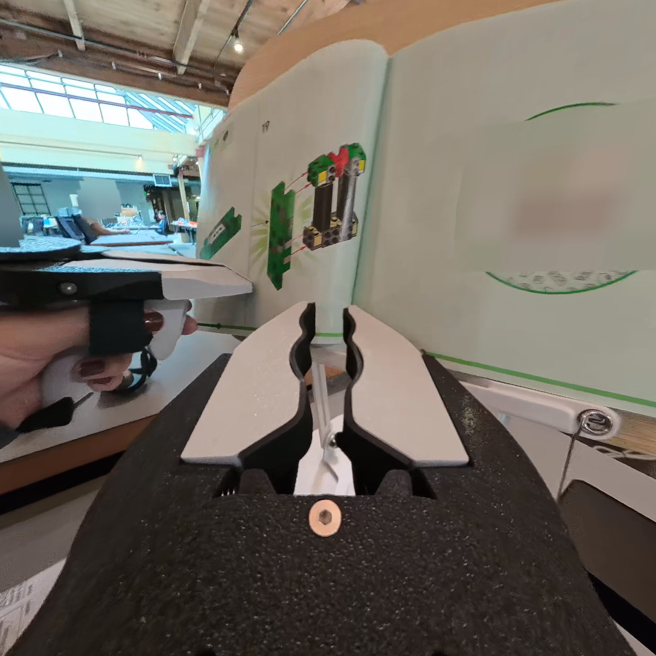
Prompt: How far does pixel <446, 347> lie from the point of view of this shot (millimetres)?
Response: 150 millimeters

Prompt: How far does pixel <93, 382> lie from the point of view of this shot (millimetres)?
Response: 168 millimeters

Prompt: How far does pixel <411, 62> lie from the point of view of this shot (millimetres)?
Response: 156 millimeters

Prompt: How far does pixel <14, 349> lie from the point of view of this shot (millimetres)?
Response: 129 millimeters

Prompt: How far does pixel <337, 75> lie from the point of view of this shot (millimetres)?
Response: 162 millimeters

Prompt: How far does pixel <35, 18> lie from the point of view of this shot (millimetres)?
Response: 3600 millimeters

